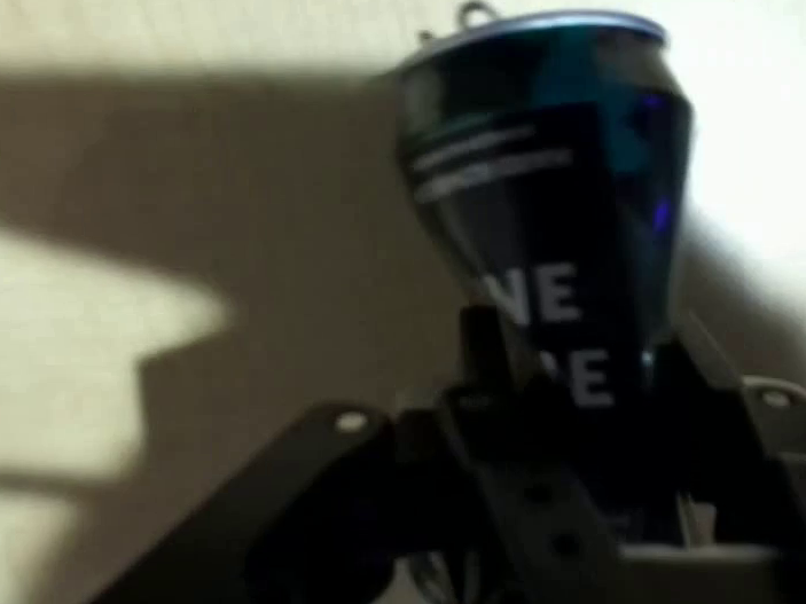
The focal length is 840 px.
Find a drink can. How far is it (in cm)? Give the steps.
Position in the image: (546, 155)
Edges: (543, 14), (543, 362)
Size in pixels = 362 − 14 = 348 px
Real size ≈ 5.6 cm
Depth = focal length × real size / size in pixels = 840 × 5.6 / 348 = 13.5 cm
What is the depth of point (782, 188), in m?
0.210
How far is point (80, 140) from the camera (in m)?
0.211
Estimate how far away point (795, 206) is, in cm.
21.0
